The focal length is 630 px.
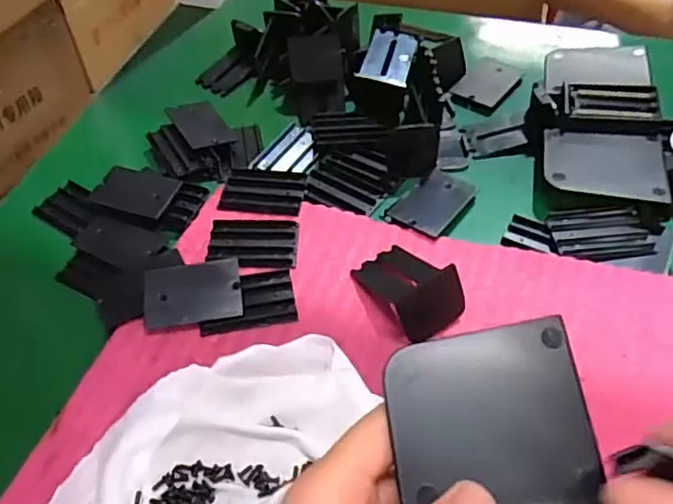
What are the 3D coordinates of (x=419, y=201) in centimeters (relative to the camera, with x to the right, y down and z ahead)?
(5.2, -3.2, 40.2)

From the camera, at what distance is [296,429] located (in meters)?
0.305

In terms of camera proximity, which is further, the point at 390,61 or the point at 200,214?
the point at 390,61

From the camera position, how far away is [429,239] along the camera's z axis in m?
0.384

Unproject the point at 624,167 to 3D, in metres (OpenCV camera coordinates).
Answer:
(0.176, -0.052, 0.395)

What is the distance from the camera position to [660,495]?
0.170m

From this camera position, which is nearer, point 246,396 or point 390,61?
point 246,396

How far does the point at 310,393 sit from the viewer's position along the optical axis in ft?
1.020

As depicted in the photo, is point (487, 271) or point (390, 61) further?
point (390, 61)

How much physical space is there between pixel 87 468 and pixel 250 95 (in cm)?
30.5

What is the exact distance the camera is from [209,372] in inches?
12.37

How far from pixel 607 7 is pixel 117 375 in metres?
0.625

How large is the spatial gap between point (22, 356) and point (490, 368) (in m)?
0.289

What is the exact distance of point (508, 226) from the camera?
0.395m

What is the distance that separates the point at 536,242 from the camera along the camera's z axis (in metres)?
0.387

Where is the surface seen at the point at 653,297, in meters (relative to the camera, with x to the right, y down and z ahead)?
(0.169, 0.024, 0.346)

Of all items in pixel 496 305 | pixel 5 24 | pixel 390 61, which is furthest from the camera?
pixel 5 24

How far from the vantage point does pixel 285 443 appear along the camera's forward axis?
302mm

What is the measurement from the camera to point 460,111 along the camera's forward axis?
0.468 metres

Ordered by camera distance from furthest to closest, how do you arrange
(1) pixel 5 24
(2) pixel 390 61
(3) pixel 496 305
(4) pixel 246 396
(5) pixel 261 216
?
(1) pixel 5 24
(2) pixel 390 61
(5) pixel 261 216
(3) pixel 496 305
(4) pixel 246 396

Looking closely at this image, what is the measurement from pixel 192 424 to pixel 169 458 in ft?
0.060

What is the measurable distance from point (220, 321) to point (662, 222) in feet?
0.880

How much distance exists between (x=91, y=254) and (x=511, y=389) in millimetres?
270
